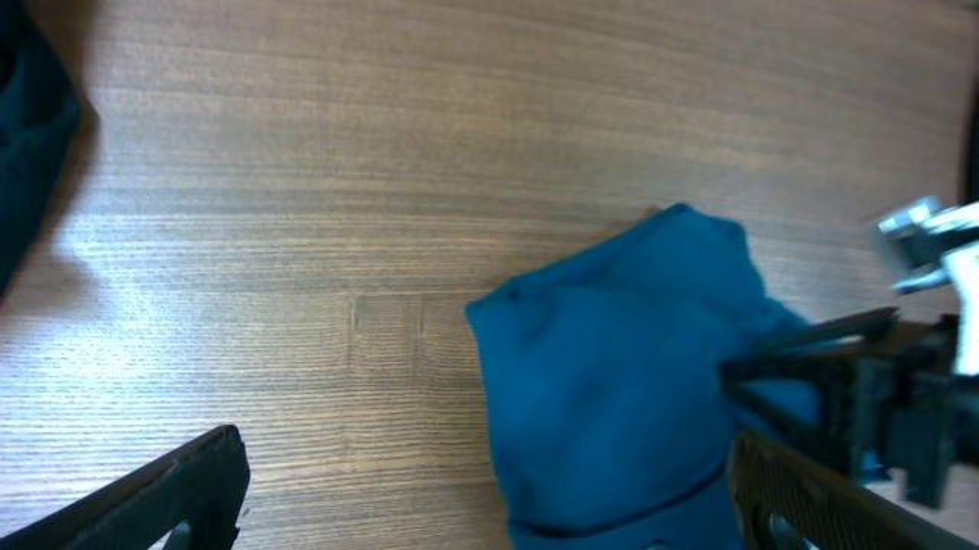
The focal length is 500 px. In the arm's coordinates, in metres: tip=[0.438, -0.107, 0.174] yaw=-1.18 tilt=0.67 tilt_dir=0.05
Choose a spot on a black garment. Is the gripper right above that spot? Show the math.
Black garment: at (39, 106)
Where the gripper would land: (400, 392)
Offset right in the picture ≈ -0.174 m
Offset up in the picture ≈ 0.130 m
Picture right, in the arm's axes = (cos(yaw), sin(yaw)) = (cos(-1.18), sin(-1.18)) = (0.381, -0.925)
Picture up, in the arm's axes = (-sin(yaw), cos(yaw)) = (0.925, 0.381)
Move = offset right · picture right + offset up · picture up = -0.174 · (0.381, -0.925) + 0.130 · (0.925, 0.381) = (0.054, 0.210) m
Goal = tip + move = (0.438, -0.107) + (0.054, 0.210) = (0.492, 0.103) m
Distance to move = √(0.054² + 0.210²) = 0.217 m
Lined up (within 0.02 m)? 0.217 ≥ 0.02, so no
